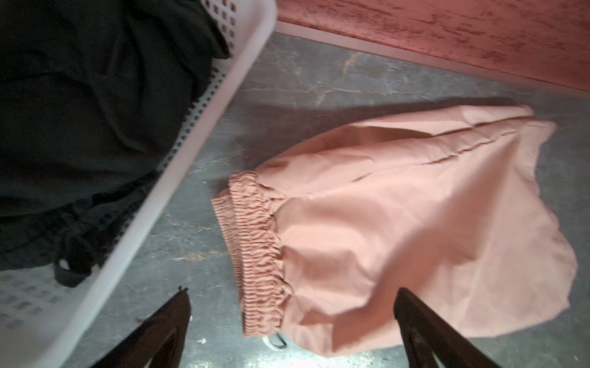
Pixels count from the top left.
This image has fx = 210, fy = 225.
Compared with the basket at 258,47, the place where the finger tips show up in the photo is lower.
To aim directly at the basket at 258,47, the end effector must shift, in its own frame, up.
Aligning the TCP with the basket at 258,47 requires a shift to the left.
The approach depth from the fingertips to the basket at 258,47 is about 15 cm.
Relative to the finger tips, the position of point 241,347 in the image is lower.
